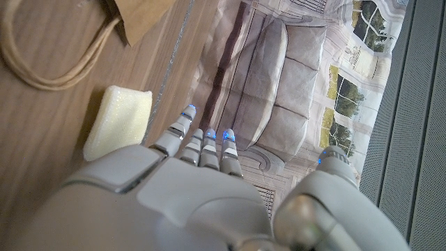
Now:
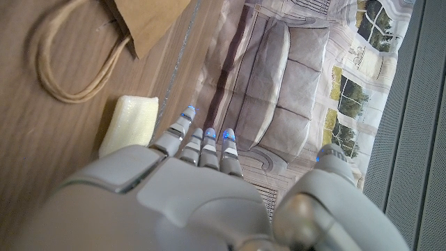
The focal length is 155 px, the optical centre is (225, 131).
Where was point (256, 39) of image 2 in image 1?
[253, 36]
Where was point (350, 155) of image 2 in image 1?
[347, 154]
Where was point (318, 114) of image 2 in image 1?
[316, 113]
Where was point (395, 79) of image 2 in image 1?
[389, 80]
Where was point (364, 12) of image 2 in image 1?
[360, 12]
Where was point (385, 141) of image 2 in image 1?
[378, 141]
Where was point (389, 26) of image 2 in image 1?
[384, 27]
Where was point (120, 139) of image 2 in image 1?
[109, 136]
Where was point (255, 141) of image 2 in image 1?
[252, 141]
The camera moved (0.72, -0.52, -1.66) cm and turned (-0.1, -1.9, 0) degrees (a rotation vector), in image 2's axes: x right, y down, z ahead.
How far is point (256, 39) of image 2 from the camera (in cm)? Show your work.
Match in image 1: (253, 36)
Lens distortion: small, but non-square pixels can throw off triangulation
Depth by eye ~ 64.4 cm
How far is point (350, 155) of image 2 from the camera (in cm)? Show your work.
Match in image 1: (347, 154)
Lens distortion: small
Corrected for the turn = (347, 154) rotated by (0.1, 1.9, 0) degrees = (356, 154)
Shift in x = 356 - 350 = 6 px, too small to triangulate
Depth by eye ~ 67.8 cm
